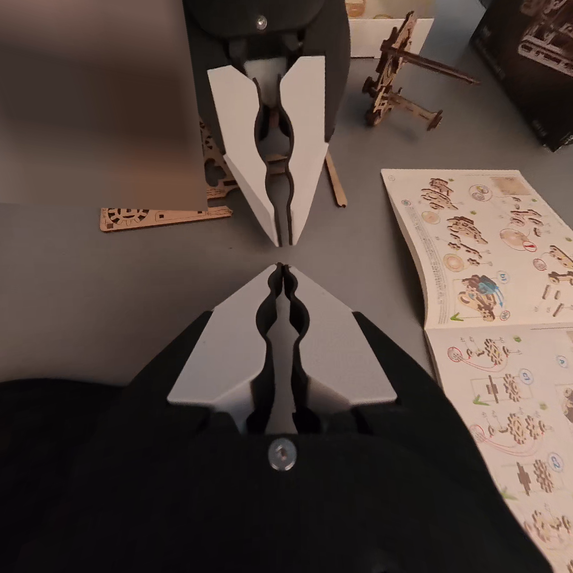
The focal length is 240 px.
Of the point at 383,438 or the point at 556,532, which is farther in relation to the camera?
the point at 556,532

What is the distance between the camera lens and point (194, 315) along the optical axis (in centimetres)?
16.6

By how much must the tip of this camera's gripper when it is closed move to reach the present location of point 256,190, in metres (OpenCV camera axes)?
(-0.017, -0.046, -0.005)

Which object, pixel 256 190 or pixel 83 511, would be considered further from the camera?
pixel 256 190

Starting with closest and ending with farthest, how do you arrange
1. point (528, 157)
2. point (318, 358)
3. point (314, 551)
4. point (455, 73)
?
point (314, 551) < point (318, 358) < point (455, 73) < point (528, 157)

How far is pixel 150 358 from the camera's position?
0.154 meters

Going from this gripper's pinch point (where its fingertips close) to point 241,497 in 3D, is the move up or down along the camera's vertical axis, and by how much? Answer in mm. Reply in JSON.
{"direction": "down", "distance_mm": 52}

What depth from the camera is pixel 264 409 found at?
0.480 feet

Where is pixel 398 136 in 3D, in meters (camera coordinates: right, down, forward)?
(0.114, -0.152, 0.244)

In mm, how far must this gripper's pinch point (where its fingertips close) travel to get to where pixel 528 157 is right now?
289

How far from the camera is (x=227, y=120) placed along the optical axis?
137 millimetres

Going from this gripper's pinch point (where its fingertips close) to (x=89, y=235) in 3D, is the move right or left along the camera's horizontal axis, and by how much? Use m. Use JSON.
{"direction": "left", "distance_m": 0.147}

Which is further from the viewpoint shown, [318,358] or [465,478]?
[318,358]

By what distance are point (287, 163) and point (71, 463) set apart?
19.2cm

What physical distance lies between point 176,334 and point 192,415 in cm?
11.1

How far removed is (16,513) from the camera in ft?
0.355

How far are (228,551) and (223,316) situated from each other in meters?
0.065

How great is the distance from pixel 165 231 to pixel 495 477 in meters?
0.271

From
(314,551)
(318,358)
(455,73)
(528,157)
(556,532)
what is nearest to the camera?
(314,551)

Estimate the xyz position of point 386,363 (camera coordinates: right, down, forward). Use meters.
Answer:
(0.031, 0.024, 0.074)

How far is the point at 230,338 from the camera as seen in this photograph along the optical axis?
3.29 inches

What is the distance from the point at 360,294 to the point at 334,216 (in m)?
0.071

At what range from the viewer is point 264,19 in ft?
0.394

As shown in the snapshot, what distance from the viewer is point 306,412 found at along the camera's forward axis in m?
0.148

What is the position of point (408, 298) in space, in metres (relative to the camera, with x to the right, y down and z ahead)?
(0.092, 0.009, 0.181)

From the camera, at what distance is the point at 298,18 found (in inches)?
4.72

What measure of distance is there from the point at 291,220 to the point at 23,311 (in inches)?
7.33
